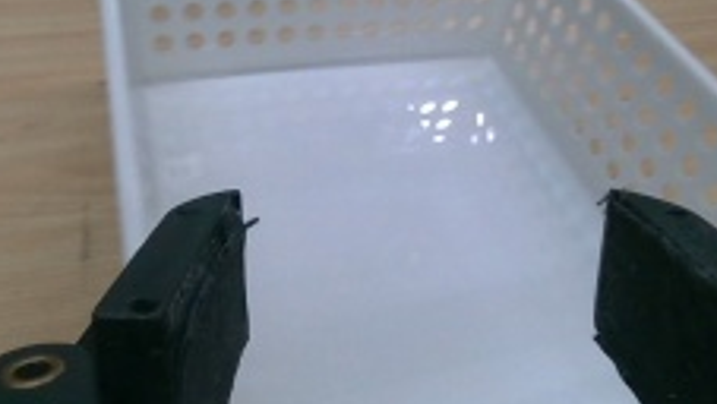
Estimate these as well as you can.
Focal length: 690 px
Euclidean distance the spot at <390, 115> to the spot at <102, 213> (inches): 5.7
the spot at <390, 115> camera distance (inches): 13.5
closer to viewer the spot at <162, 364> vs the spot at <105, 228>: spot at <162, 364>
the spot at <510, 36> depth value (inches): 14.4
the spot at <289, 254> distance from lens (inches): 10.9
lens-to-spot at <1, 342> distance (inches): 9.3
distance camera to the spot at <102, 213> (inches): 11.1
